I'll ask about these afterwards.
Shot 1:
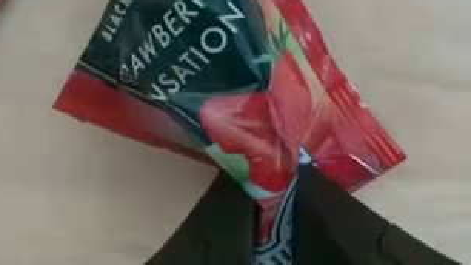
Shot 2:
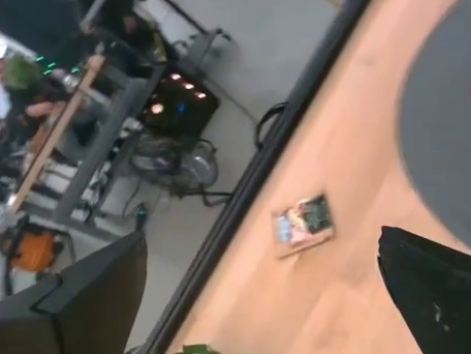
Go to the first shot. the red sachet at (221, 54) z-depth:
9 cm
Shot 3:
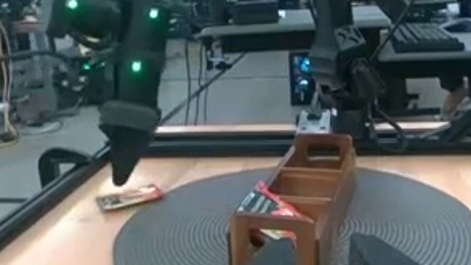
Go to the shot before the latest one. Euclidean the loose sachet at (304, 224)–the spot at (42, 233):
385 cm
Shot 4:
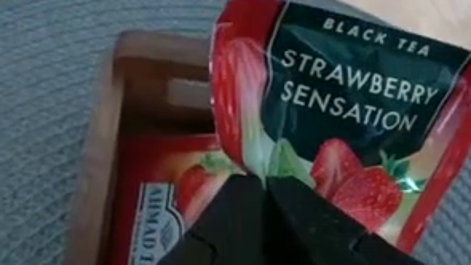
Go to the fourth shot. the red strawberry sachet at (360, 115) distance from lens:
11 cm
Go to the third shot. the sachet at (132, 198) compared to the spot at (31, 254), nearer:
the spot at (31, 254)
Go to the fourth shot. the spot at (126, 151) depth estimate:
15 cm
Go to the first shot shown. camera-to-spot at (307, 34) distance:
9 cm
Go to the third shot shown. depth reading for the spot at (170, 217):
59 cm
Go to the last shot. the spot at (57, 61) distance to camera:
19 cm
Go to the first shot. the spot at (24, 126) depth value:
9 cm
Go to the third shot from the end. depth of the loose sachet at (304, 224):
39 cm
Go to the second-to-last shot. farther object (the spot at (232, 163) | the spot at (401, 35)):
the spot at (401, 35)
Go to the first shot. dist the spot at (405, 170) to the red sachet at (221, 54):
4 cm
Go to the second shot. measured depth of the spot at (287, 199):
42 cm
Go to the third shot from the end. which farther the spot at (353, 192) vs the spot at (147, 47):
the spot at (147, 47)
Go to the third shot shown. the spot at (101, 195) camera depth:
67 cm
